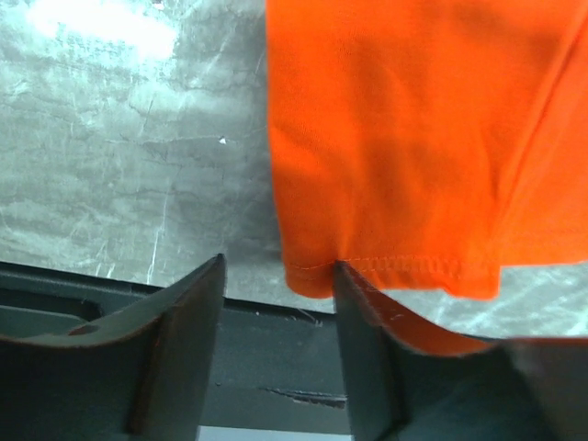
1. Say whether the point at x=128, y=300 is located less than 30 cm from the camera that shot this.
Yes.
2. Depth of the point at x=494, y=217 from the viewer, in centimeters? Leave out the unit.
14.8
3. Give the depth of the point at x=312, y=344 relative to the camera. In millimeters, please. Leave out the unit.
200
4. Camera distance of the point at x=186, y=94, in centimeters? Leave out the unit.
11.6
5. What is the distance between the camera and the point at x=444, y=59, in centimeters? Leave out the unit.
11.3
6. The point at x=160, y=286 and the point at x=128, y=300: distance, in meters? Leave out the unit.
0.018
